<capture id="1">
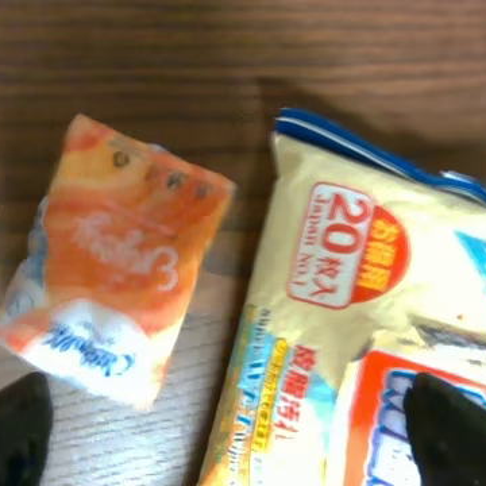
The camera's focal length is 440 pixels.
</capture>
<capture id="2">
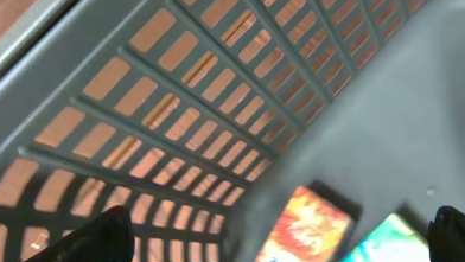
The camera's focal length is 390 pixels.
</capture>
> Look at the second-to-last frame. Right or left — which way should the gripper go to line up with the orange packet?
left
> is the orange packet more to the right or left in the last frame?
right
